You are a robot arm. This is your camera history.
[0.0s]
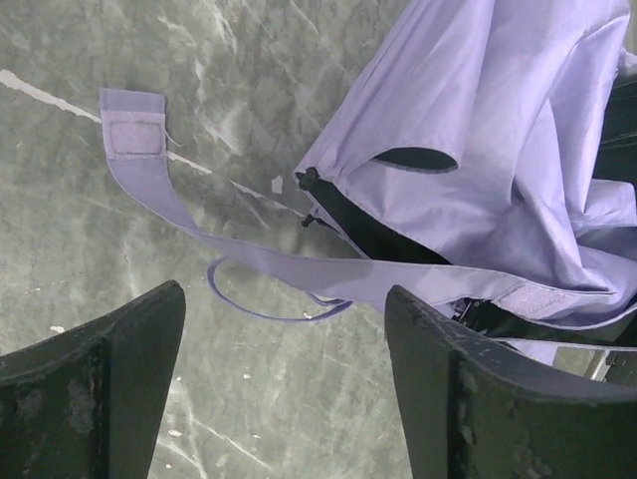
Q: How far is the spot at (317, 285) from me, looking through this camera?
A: About 18.0 cm.
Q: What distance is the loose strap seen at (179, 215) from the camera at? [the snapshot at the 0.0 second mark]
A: About 20.8 cm.
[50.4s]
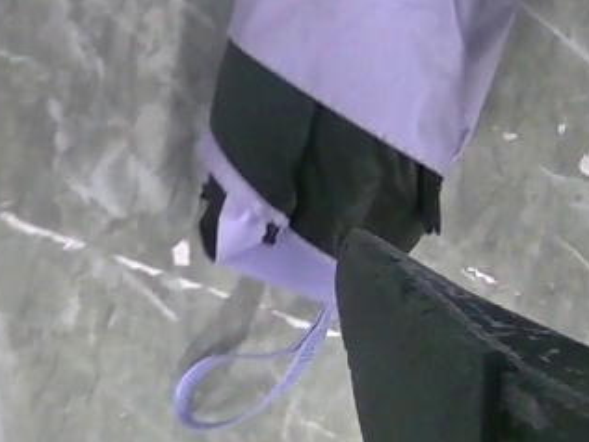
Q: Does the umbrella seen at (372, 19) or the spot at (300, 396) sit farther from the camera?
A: The spot at (300, 396).
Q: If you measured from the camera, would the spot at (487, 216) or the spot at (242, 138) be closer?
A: The spot at (242, 138).
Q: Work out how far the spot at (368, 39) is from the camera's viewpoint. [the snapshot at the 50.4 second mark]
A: About 21.3 cm.
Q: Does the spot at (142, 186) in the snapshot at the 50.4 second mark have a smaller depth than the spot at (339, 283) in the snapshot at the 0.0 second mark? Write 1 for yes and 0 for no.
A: 0
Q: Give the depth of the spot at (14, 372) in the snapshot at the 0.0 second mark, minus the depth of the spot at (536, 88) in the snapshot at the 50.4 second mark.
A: -22.0 cm.
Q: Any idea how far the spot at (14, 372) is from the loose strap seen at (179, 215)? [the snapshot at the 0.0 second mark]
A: About 14.4 cm.
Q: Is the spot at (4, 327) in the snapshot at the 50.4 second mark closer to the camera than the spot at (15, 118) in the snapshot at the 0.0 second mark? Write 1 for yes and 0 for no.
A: 0
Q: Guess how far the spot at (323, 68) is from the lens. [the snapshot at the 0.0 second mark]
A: About 21.8 cm.
